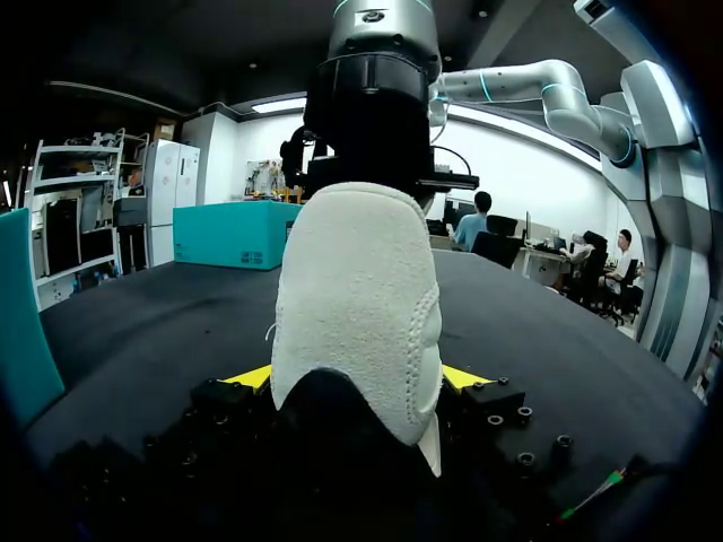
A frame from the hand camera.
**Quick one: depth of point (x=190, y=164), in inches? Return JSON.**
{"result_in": 94.2}

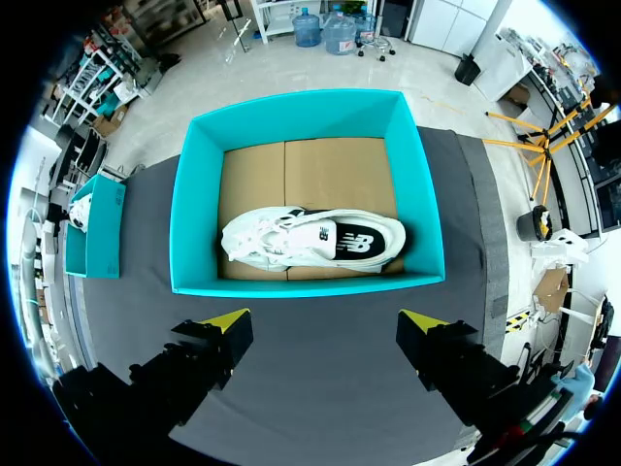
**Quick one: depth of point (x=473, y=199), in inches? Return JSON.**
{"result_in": 14.6}

